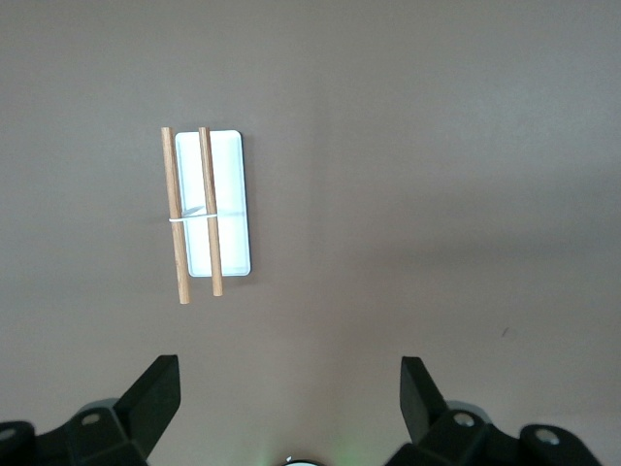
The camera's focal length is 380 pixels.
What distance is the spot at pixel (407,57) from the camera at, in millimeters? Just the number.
590
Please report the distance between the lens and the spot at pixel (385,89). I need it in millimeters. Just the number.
599
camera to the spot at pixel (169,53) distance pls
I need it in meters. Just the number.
0.592
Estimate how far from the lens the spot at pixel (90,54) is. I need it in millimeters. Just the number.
593
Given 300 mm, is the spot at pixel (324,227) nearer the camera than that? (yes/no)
No.
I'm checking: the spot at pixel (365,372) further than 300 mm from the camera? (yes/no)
Yes.
